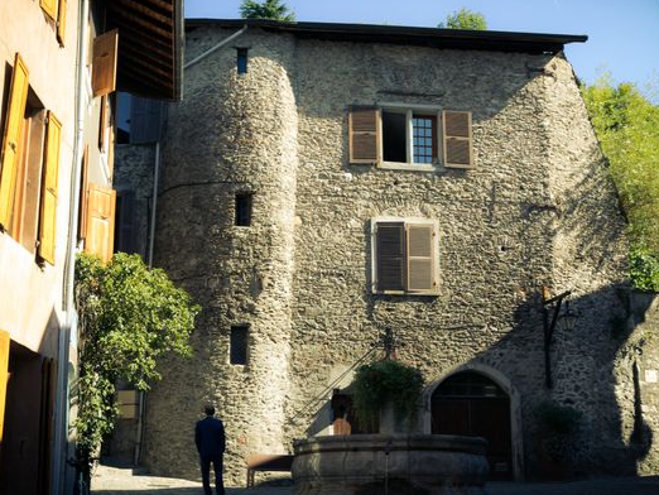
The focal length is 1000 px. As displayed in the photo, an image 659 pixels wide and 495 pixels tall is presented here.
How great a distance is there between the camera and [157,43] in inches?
522

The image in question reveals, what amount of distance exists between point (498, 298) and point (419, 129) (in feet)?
12.1

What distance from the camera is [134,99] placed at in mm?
20208

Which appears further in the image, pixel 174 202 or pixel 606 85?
pixel 606 85

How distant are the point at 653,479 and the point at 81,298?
832 cm

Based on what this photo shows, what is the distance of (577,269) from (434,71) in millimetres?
4798

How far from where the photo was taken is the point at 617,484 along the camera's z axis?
1330cm

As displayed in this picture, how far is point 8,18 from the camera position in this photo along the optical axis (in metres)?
7.36

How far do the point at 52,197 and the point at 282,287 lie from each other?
31.7 feet

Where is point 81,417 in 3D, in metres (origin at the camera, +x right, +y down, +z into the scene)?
(-2.73, 1.87, 11.11)

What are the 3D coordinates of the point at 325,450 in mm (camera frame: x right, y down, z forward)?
(-47, 2192, 10875)

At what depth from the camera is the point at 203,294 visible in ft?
59.2

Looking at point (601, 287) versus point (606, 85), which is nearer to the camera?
point (601, 287)

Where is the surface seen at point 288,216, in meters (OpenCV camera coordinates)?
(-0.76, -0.58, 18.65)

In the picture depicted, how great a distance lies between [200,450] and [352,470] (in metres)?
3.15

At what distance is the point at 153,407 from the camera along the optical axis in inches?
714

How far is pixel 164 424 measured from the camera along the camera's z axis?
58.5ft

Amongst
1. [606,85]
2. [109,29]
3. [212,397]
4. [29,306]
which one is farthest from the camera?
[606,85]

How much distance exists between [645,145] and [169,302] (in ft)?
49.3

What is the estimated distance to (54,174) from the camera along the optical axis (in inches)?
347

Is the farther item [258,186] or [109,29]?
[258,186]

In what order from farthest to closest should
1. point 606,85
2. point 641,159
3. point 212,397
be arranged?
point 606,85 → point 641,159 → point 212,397

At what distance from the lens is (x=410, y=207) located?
1905 cm
